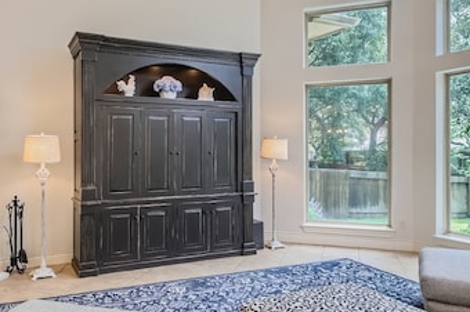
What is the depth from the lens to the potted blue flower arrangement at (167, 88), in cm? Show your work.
Edge pixels: (153, 87), (183, 87)
Actual size across the view ≈ 34.6 cm
Size in pixels = 183 - 153 = 30 px
Focal length ≈ 410 px
Depth = focal length * actual size / size in pixels = 410 * 34.6 / 30 = 472.9 cm
